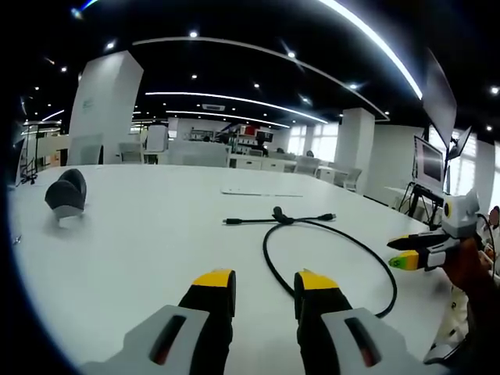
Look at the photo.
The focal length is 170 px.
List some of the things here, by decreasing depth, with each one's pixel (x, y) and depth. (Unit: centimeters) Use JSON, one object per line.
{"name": "computer monitor", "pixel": [267, 137], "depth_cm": 525.3}
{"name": "office chair", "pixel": [350, 183], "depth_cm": 334.6}
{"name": "white cabinet", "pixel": [327, 175], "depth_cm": 311.8}
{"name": "office chair", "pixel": [305, 165], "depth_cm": 277.6}
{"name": "white cabinet", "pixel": [267, 164], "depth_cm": 259.6}
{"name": "white cabinet", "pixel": [243, 163], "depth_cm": 249.3}
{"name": "office chair", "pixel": [130, 152], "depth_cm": 181.9}
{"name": "office chair", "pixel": [180, 152], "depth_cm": 103.3}

